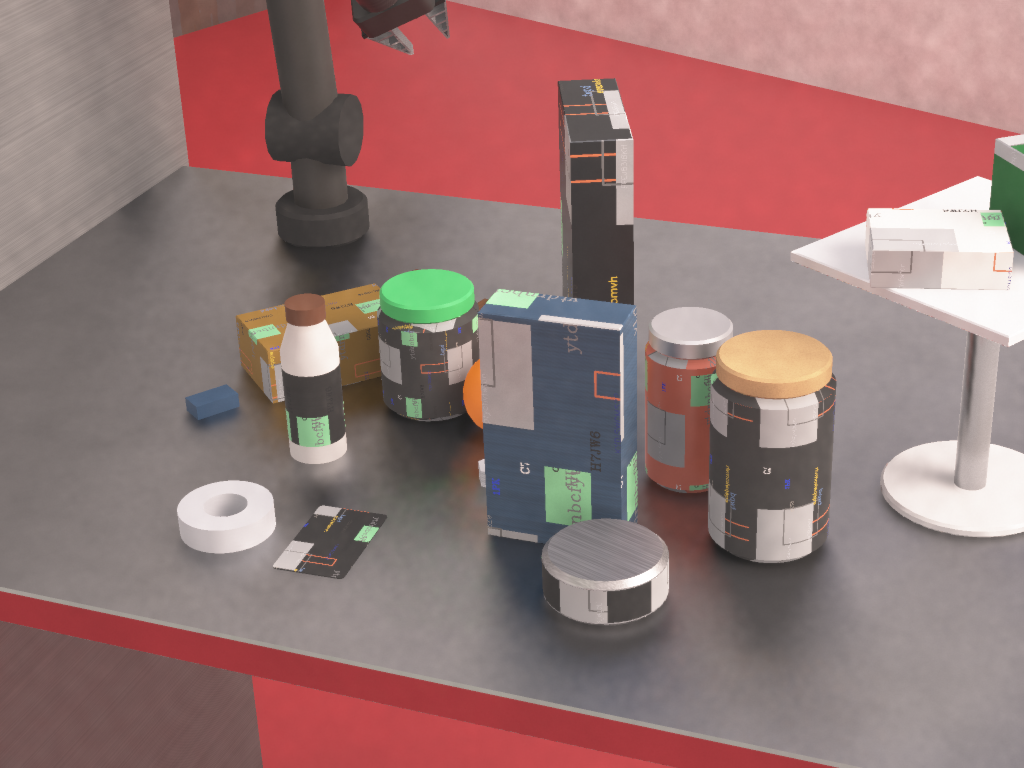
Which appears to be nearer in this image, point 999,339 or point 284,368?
point 999,339

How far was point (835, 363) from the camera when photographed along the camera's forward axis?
153.5 centimetres

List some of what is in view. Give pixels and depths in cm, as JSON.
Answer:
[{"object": "card", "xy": [330, 542], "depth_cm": 131.5}, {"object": "box", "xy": [596, 192], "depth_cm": 144.0}]

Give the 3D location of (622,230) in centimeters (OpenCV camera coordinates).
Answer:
(8.7, -12.1, 145.5)

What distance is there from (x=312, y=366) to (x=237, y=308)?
0.315 m

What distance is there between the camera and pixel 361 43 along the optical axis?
17.432 ft

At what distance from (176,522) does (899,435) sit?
553 mm

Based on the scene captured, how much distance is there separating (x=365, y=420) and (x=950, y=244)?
0.503m

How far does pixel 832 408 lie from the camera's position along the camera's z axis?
4.055ft

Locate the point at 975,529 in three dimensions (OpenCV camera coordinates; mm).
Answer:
(324, 102, 1289)

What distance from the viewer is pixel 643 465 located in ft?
4.583

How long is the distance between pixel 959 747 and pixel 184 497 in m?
0.577

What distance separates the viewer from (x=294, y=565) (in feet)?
4.231

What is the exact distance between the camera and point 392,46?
6.767 feet

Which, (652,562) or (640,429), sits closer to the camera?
(652,562)

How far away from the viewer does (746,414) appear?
4.000ft

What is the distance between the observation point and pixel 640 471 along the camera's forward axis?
138.9 cm

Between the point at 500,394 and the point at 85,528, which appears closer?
the point at 500,394
